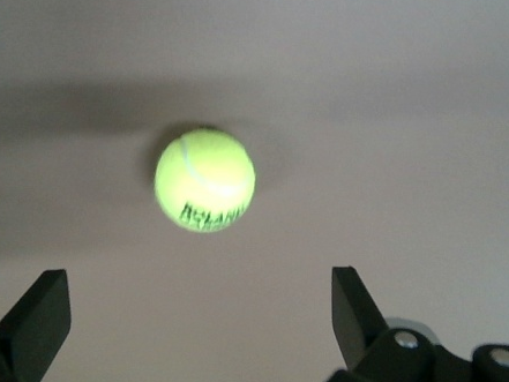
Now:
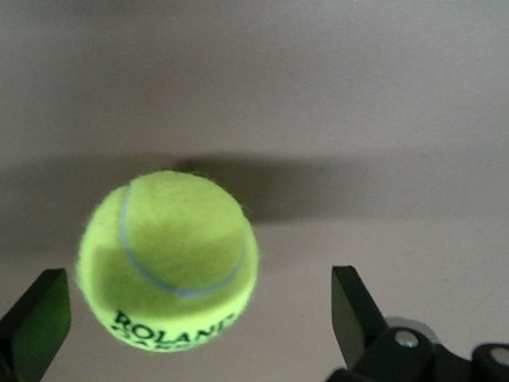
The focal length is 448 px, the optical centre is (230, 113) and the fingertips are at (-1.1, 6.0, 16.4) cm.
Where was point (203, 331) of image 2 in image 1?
[230, 214]
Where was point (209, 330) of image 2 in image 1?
[232, 214]
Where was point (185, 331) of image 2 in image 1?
[221, 212]
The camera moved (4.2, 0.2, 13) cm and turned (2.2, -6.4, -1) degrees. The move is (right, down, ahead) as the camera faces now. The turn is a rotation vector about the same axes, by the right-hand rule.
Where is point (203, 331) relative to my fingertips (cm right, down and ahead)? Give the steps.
In image 1: (230, 214)
Lens distortion: small
With the camera's turn undone = (230, 214) rotated by (-2.2, 6.4, 1) degrees = (279, 233)
Parallax in y = 233 - 331 = -98 px
Pixels from centre = 233 - 113 = 120 px
Depth = (focal length · move down - pixels from centre · move ahead) / parallax = (448 · 0.2 - 120 · 13) / (-98) = (89.6 - 1560) / (-98) = -1470.4 / (-98) = 15.0 cm
Right of the camera = (x - centre x) · depth / focal length = (203 - 230) · 15.0 / 448 = -0.9 cm
Down from the camera = (y - centre y) · depth / focal length = (331 - 113) · 15.0 / 448 = 7.3 cm
From the fingertips = (right, down, depth) - fingertips = (-0.9, 7.3, 15.0) - (-1.1, 6.0, 16.4) = (0.2, 1.3, -1.4) cm
Would closing now pinch that exact spot? maybe
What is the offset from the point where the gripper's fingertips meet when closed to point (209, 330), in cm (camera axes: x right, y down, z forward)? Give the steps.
In image 1: (232, 214)
Lens distortion: small
With the camera's turn undone = (232, 214) rotated by (-2.2, 6.4, 1) degrees = (281, 233)
Parallax in y = 233 - 330 = -97 px
Pixels from centre = 233 - 113 = 120 px
Depth = (focal length · move down - pixels from centre · move ahead) / parallax = (448 · 0.2 - 120 · 13) / (-97) = (89.6 - 1560) / (-97) = -1470.4 / (-97) = 15.2 cm
Right of the camera = (x - centre x) · depth / focal length = (209 - 230) · 15.2 / 448 = -0.7 cm
Down from the camera = (y - centre y) · depth / focal length = (330 - 113) · 15.2 / 448 = 7.4 cm
From the fingertips = (right, down, depth) - fingertips = (-0.7, 7.4, 15.2) - (-1.1, 6.0, 16.4) = (0.4, 1.4, -1.2) cm
Would closing now pinch that exact spot? maybe
